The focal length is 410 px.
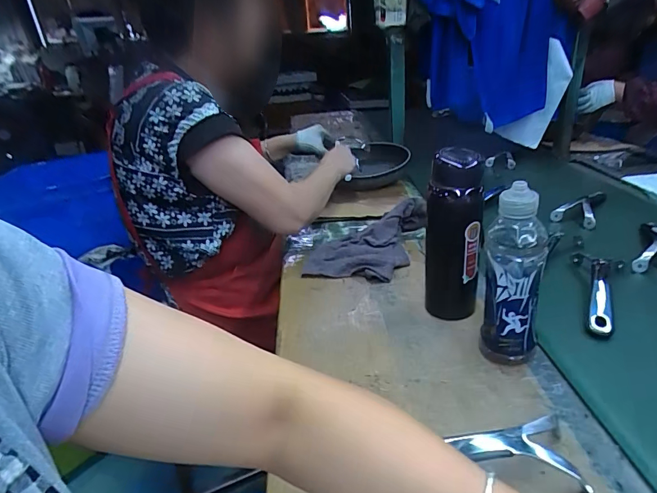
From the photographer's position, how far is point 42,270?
0.700ft

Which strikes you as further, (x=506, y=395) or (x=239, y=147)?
(x=239, y=147)

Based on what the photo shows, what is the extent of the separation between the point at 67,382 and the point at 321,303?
48.9 centimetres

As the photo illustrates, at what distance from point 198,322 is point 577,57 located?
4.466 feet

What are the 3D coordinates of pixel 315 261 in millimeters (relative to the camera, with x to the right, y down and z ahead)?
(-23, 30, 801)

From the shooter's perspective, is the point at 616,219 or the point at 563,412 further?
the point at 616,219

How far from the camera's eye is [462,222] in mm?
533

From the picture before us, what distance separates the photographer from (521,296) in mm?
456

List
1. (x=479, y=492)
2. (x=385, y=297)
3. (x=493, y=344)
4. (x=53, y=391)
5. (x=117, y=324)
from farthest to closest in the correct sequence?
(x=385, y=297) → (x=493, y=344) → (x=479, y=492) → (x=117, y=324) → (x=53, y=391)

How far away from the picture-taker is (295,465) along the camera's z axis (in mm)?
280

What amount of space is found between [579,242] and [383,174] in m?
0.490

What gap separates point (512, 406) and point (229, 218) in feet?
1.875

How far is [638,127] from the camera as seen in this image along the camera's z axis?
4.586 ft

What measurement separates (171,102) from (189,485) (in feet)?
2.928

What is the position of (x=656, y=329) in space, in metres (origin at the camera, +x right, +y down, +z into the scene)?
(0.463, 0.118, 0.541)

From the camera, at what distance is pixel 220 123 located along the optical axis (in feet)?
2.345

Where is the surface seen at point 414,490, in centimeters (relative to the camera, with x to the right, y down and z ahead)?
(5.4, 15.3, 25.6)

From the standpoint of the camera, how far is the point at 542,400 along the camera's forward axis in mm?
447

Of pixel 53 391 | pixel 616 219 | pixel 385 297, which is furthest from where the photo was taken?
pixel 616 219

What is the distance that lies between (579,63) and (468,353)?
1122 mm

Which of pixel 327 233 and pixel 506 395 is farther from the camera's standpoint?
pixel 327 233

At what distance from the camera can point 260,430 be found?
276mm

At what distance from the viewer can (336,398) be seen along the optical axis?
0.924 feet
